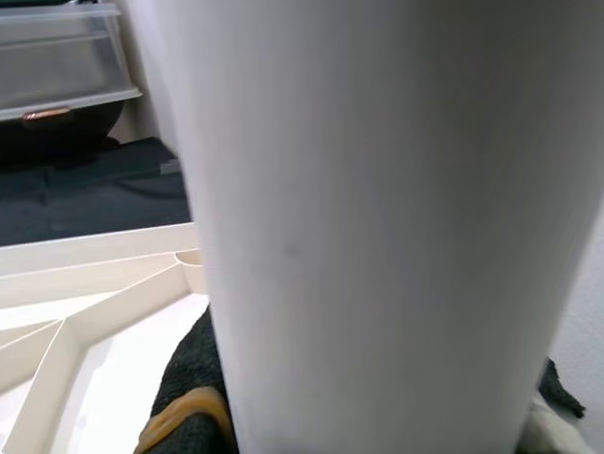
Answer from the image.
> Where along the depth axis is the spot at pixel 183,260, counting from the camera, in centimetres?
~33.2 cm
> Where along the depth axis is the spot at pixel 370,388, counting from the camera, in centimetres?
~6.0 cm
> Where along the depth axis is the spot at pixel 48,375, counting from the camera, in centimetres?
~21.9 cm
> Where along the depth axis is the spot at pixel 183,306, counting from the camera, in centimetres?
~29.6 cm
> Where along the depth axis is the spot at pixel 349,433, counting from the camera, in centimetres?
~6.4 cm
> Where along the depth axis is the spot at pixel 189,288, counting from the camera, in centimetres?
~31.3 cm
